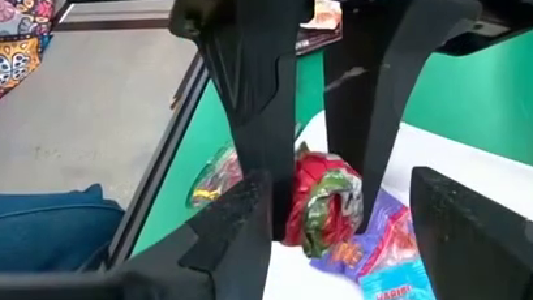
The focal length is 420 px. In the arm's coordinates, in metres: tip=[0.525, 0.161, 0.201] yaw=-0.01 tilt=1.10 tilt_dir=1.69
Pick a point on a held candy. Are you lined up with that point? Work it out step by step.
Held candy: pixel (321, 202)
Where the gripper would land if it went straight down: (343, 215)
Offset right in the picture ≈ -0.006 m
Offset up in the picture ≈ 0.003 m
Picture right, in the arm's axes = (cos(yaw), sin(yaw)) = (cos(-0.01), sin(-0.01)) = (1.000, -0.010)
Picture up, in the arm's axes = (-sin(yaw), cos(yaw)) = (0.010, 1.000)
Move = offset right × picture right + offset up × picture up = -0.006 × (1.000, -0.010) + 0.003 × (0.010, 1.000) = (-0.006, 0.003) m
New position = tip + move = (0.525, 0.161) + (-0.006, 0.003) = (0.519, 0.164) m
Length of the move = √((-0.006)² + 0.003²) = 0.007 m
Lined up (within 0.02 m)? 0.007 < 0.02, so yes
